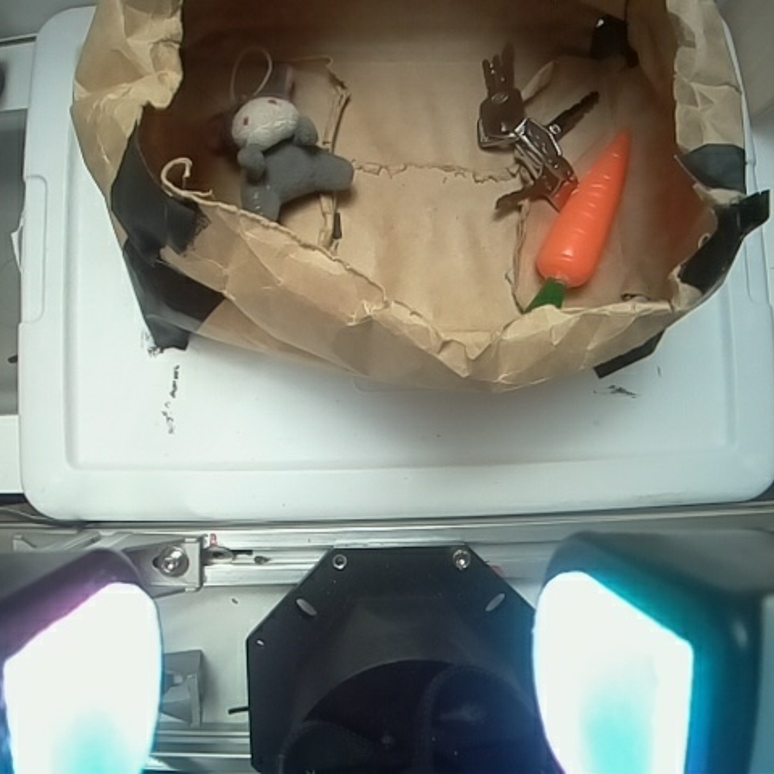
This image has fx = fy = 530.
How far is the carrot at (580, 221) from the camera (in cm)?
26.5
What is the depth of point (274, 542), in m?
0.282
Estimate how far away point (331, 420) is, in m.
0.282
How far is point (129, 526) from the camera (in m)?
0.286
